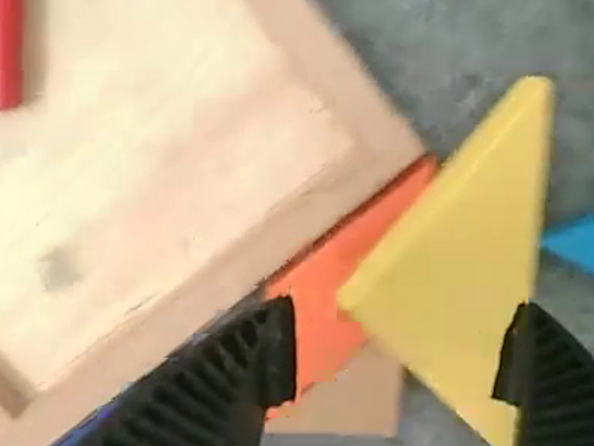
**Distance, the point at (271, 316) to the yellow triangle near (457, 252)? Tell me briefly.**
Roughly 2.1 inches.

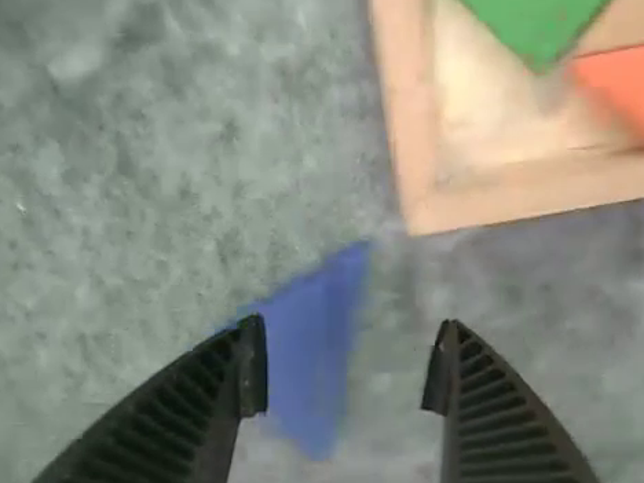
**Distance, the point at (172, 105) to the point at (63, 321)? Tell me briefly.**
Roughly 2.5 inches.

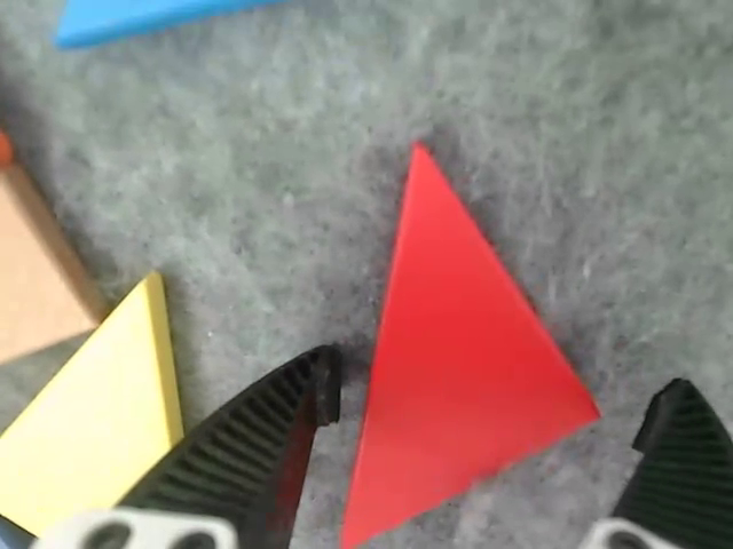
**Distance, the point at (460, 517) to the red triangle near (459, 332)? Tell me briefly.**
Roughly 2.1 inches.

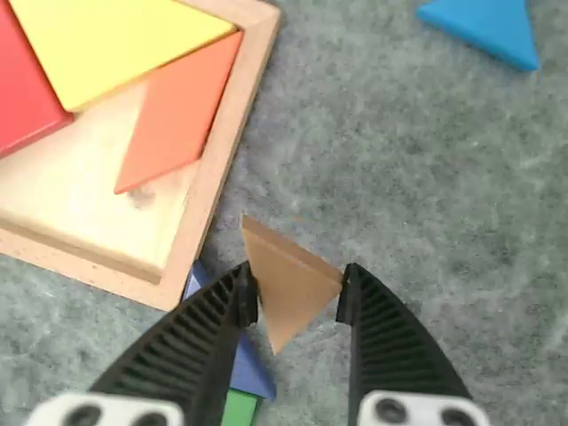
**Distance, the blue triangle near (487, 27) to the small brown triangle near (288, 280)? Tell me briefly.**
Roughly 4.4 inches.

